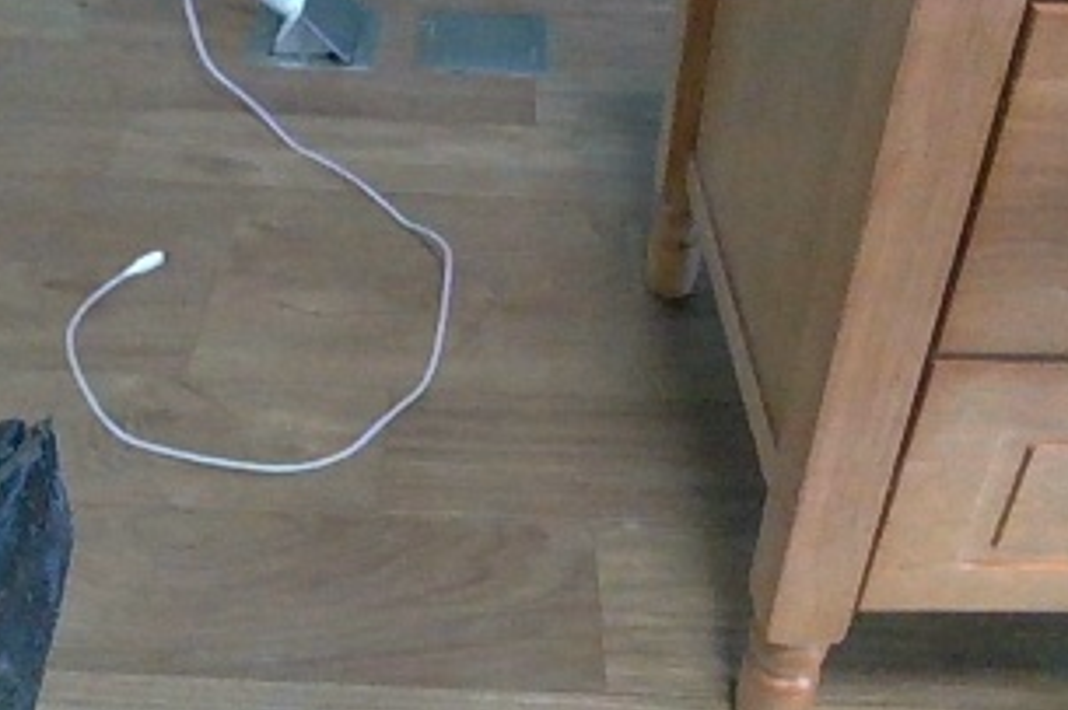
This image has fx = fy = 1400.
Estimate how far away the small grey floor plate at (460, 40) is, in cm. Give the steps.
Actual span ≈ 12.3 cm
Edges: (418, 40), (547, 46)
Apparent span = √((547 - 418)² + (46 - 40)²) = 129 px
Distance = focal length × actual span / apparent span = 1400 × 12.3 / 129 = 133.5 cm
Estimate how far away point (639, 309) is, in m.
0.99
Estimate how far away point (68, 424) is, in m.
0.88
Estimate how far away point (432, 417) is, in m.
0.90
